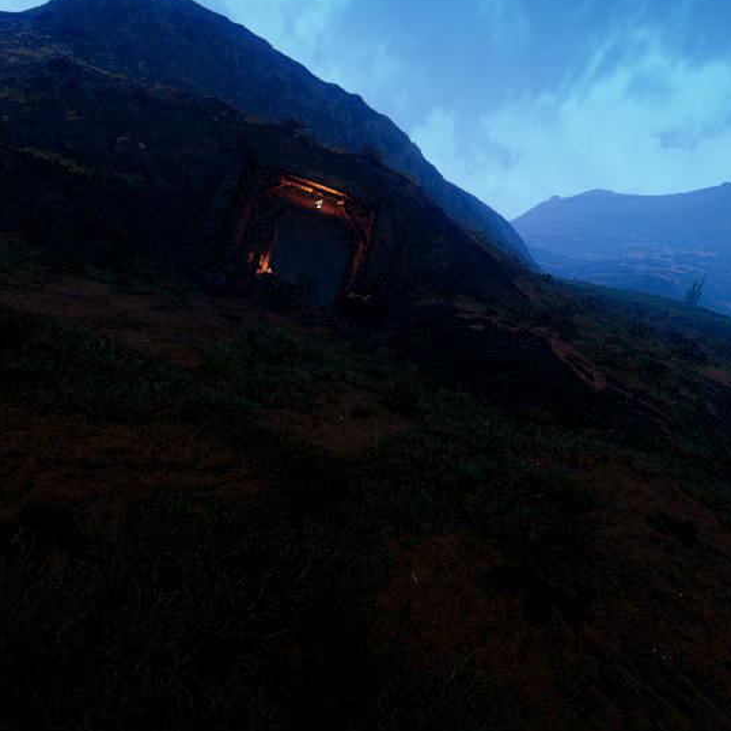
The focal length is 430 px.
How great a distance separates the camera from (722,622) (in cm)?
299

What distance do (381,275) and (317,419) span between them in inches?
537

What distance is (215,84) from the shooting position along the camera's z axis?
36.6 m

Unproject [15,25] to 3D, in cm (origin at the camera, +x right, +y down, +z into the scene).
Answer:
(-2424, -2365, 3190)

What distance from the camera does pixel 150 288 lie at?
1151 cm

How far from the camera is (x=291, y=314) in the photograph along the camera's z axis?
15017 mm

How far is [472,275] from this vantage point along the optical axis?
18.9m

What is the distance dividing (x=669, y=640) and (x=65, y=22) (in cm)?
4998

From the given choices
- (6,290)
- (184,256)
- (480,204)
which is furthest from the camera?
(480,204)

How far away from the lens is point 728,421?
437 inches

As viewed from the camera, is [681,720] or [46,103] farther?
[46,103]

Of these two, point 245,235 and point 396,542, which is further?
point 245,235

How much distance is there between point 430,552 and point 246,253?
57.6 feet

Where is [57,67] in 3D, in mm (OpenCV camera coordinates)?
(-14567, -14159, 21662)

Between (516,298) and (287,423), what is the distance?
629 inches

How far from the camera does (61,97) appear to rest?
19768 mm

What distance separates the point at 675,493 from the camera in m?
5.81

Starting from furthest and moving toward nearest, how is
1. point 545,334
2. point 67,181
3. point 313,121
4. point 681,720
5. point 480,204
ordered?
1. point 480,204
2. point 313,121
3. point 67,181
4. point 545,334
5. point 681,720

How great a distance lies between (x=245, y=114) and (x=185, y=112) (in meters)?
3.03

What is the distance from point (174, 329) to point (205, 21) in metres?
45.4

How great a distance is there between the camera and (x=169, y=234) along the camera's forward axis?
15874 mm

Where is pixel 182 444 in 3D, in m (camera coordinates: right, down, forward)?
(-1.33, 0.58, 3.24)

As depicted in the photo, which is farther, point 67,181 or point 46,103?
point 46,103
